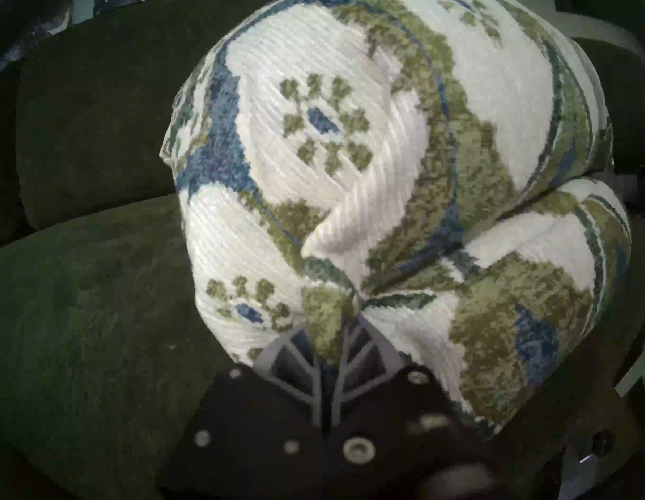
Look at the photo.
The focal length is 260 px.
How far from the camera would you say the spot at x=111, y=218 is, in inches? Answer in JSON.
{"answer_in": 13.3}
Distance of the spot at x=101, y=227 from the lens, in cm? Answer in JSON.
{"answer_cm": 30.7}
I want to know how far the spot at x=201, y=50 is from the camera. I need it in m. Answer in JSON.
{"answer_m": 0.432}
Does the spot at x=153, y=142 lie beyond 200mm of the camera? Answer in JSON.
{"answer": true}
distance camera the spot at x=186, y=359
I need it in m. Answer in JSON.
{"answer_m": 0.135}
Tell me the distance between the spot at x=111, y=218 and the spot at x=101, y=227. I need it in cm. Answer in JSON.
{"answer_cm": 3.8}
